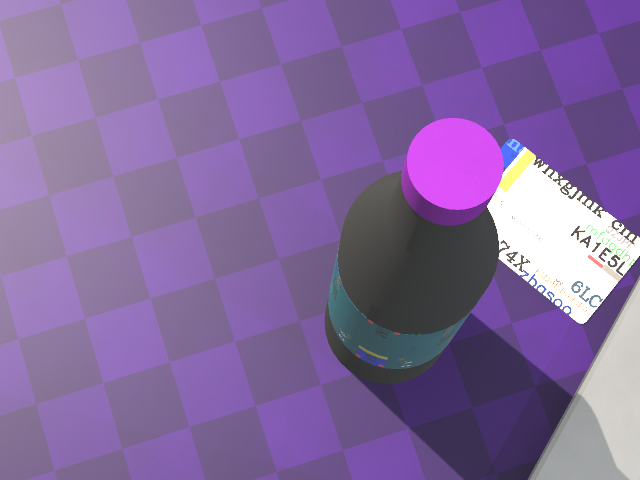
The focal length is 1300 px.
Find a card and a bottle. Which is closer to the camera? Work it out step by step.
Card: at (558, 235), depth ~ 63.7 cm
Bottle: at (416, 254), depth ~ 44.8 cm
Depths: 44.8 < 63.7
Closer: bottle
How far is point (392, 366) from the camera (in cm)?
57.1
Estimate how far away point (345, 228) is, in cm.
48.7
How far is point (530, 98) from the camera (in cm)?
65.7
